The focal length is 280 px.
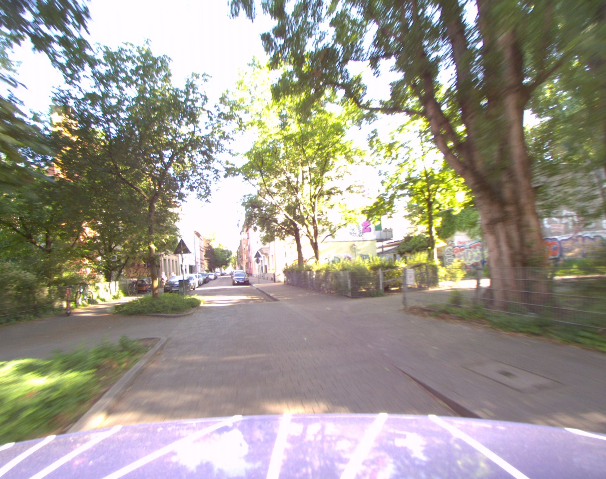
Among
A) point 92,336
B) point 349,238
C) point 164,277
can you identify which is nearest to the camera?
point 92,336

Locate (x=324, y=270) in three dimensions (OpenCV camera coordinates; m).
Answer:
(1.12, 1.68, 14.92)

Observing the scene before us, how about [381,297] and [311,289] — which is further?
[311,289]

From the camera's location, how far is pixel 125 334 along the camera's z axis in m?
7.25

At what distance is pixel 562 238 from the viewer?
23152 mm

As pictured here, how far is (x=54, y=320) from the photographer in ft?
33.6

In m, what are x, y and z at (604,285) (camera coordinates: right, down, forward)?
(3.90, 0.61, 3.83)

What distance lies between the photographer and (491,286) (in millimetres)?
6471

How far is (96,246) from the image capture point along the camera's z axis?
2051 cm

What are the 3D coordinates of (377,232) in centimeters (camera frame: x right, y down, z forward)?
(829, -68, 3258)

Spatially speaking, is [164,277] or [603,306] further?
[164,277]

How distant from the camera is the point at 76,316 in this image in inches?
442

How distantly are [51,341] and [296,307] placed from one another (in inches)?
302

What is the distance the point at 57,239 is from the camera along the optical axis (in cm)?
1600

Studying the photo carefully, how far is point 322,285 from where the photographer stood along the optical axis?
1482cm

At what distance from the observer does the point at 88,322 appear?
9751 mm

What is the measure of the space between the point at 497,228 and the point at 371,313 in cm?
399

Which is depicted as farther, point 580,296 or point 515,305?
point 515,305

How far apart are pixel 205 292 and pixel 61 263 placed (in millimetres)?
10241

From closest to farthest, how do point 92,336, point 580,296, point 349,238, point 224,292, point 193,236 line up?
point 580,296
point 92,336
point 224,292
point 349,238
point 193,236

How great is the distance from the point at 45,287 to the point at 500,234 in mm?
15494

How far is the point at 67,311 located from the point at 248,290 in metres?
13.7

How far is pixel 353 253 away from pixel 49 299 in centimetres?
2556
